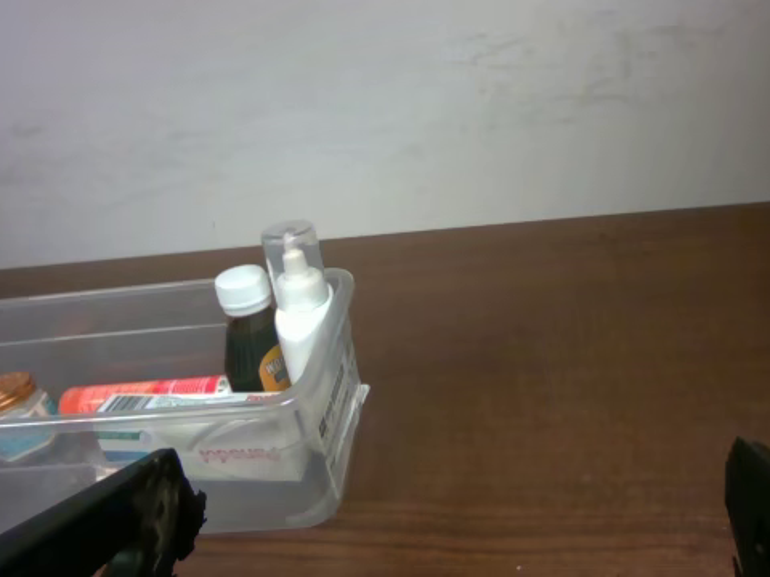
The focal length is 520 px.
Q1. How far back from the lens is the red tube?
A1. 37.1 centimetres, roughly.

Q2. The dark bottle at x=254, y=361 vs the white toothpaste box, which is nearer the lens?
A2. The white toothpaste box is in front.

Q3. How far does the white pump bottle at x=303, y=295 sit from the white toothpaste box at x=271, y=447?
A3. It comes to 8.7 centimetres.

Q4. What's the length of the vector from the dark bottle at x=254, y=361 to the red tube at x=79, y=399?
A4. Approximately 15.5 centimetres.

